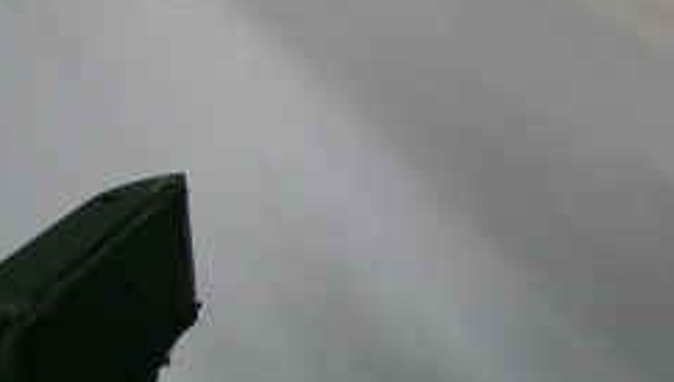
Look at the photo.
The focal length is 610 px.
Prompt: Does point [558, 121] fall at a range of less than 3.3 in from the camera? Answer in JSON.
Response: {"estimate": false}

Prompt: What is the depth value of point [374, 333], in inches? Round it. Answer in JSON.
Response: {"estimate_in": 6}

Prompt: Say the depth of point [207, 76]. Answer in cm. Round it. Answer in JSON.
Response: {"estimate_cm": 19}

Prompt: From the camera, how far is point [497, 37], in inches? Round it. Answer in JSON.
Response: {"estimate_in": 7}

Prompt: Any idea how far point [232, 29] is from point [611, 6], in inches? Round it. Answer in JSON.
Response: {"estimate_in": 5}

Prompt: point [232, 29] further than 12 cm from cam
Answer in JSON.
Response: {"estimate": true}

